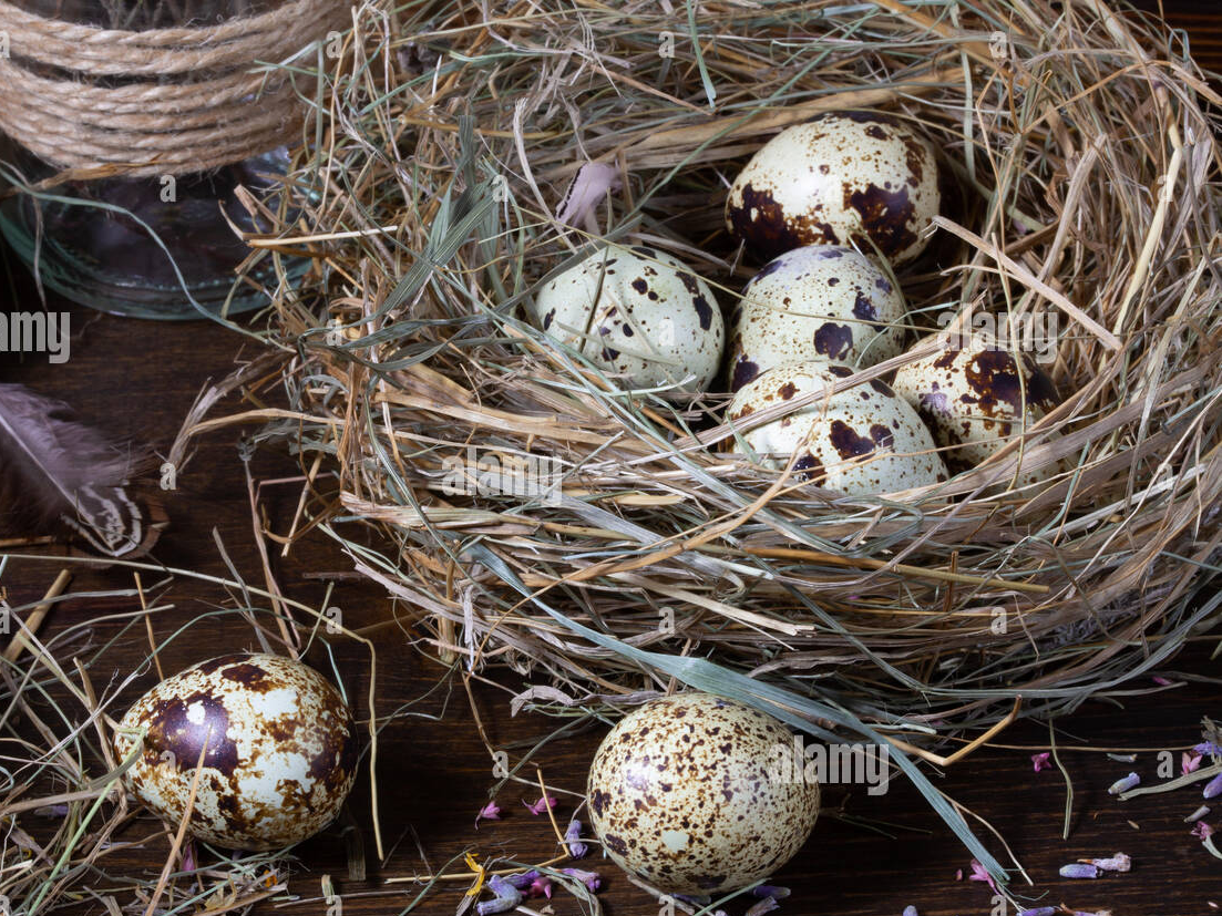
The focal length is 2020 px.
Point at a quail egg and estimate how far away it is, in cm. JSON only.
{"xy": [243, 750], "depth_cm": 25.9}
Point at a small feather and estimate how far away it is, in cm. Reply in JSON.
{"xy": [59, 465], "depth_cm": 31.6}
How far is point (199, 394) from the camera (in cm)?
33.8
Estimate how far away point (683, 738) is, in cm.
25.7
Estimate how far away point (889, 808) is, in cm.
27.6
